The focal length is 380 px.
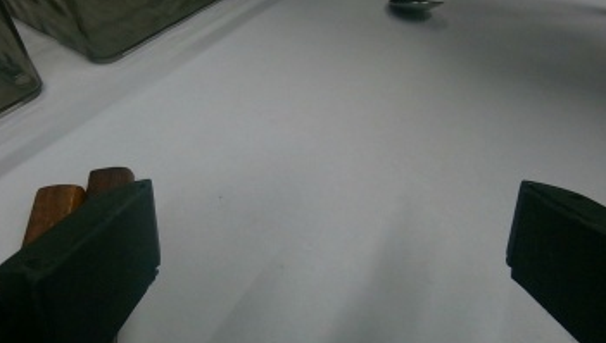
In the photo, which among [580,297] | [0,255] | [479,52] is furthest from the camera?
[479,52]

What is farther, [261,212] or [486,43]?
[486,43]

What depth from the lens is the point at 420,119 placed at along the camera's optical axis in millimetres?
202

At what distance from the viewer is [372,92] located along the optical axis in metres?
0.212

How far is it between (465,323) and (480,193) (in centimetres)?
6.4

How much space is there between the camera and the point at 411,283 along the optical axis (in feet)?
0.465

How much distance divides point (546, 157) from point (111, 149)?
0.213 m

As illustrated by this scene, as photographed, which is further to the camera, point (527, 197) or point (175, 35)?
point (175, 35)

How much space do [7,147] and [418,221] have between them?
0.588 feet

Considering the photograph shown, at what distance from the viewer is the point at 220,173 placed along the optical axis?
0.163 meters

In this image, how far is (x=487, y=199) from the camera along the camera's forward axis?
0.173 m

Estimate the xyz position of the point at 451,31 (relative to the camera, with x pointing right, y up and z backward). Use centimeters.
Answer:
(10.6, 10.0, -26.6)

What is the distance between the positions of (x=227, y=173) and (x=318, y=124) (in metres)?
0.054

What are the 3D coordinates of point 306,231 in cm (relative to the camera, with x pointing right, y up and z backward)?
(0.1, -2.4, -15.0)

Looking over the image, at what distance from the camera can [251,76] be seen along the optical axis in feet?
0.682

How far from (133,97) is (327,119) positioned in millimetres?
98

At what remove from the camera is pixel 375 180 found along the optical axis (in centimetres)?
17.2

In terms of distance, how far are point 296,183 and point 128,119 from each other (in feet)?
0.283

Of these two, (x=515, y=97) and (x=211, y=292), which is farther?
(x=515, y=97)

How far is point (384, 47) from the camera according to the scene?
0.242 meters

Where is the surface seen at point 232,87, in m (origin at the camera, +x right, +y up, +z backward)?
(-0.038, 0.045, -0.201)

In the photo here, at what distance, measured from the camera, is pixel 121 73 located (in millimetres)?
197

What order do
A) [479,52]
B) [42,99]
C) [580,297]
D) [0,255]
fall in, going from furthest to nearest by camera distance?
[479,52]
[42,99]
[0,255]
[580,297]
